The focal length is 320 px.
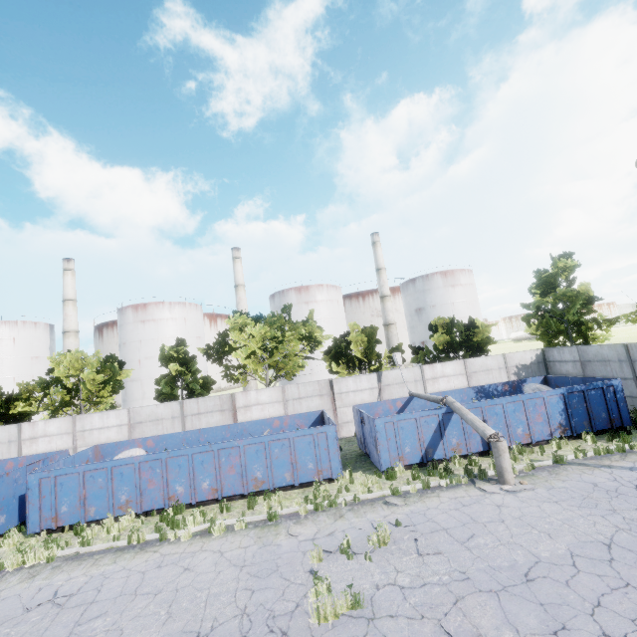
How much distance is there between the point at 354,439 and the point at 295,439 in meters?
7.48

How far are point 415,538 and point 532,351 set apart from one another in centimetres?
1869

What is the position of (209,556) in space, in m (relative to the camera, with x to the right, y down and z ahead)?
(-3.05, 6.67, 8.91)

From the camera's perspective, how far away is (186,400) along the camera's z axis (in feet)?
63.1

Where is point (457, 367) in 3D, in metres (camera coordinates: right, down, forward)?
(9.30, 3.30, 21.34)

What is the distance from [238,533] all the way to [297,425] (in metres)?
7.40

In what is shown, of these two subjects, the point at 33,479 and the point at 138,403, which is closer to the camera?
the point at 33,479

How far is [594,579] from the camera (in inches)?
247

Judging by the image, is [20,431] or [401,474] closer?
[401,474]

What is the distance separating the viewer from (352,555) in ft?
25.7

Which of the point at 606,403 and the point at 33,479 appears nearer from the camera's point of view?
the point at 33,479

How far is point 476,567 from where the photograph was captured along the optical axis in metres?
7.06

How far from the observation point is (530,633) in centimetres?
535

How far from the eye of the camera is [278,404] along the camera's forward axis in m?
19.9

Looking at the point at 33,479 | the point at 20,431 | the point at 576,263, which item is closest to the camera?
the point at 33,479

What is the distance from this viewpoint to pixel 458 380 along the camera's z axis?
21.2 metres

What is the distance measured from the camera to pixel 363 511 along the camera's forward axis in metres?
10.3

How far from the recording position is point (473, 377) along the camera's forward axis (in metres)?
21.3

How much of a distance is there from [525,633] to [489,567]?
5.50 ft

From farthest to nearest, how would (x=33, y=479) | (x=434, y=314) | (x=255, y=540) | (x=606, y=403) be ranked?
(x=434, y=314), (x=606, y=403), (x=33, y=479), (x=255, y=540)

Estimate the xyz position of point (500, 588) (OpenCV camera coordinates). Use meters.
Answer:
(3.64, 5.42, 6.39)

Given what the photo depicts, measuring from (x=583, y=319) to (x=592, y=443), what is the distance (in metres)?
14.3

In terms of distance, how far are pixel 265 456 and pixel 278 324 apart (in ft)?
37.9
